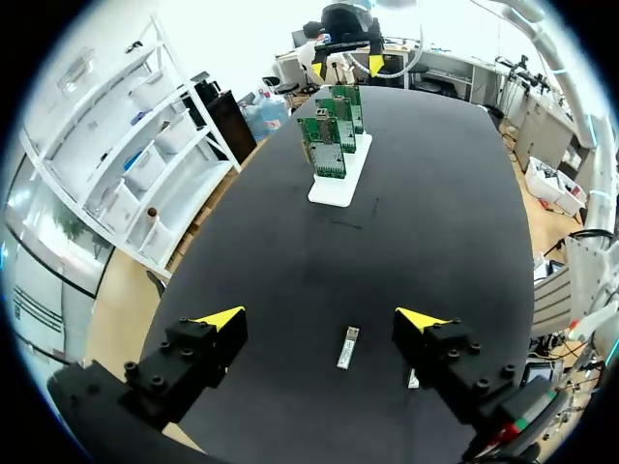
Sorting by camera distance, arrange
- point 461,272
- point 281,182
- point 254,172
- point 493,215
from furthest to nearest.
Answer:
point 254,172 → point 281,182 → point 493,215 → point 461,272

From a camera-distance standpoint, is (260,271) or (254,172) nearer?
(260,271)

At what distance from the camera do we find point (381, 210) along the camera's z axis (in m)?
0.333

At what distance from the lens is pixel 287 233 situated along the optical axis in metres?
0.347

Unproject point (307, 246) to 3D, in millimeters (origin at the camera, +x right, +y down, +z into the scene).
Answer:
(-19, 17, 325)

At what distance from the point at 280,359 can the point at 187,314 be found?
0.658ft

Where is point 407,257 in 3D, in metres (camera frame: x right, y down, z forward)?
(0.131, 0.031, 0.280)

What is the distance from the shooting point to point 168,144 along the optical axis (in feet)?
3.369

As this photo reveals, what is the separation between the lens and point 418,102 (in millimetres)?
520

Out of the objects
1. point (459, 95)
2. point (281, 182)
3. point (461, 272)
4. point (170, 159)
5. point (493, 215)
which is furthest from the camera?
point (459, 95)

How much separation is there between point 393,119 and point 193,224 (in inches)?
62.47

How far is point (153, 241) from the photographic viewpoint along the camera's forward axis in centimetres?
108.8

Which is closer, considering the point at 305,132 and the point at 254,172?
the point at 305,132

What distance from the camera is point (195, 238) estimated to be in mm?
393

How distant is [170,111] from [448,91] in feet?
10.181

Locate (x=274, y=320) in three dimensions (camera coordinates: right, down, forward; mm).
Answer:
(-65, 121, 271)

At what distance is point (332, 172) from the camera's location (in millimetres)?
337

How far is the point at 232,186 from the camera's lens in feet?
1.494

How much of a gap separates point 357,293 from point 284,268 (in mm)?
118

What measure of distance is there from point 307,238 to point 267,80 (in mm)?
2333

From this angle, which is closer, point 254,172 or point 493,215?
point 493,215

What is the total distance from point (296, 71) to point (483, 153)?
303.5 cm

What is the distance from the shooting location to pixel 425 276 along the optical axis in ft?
0.850
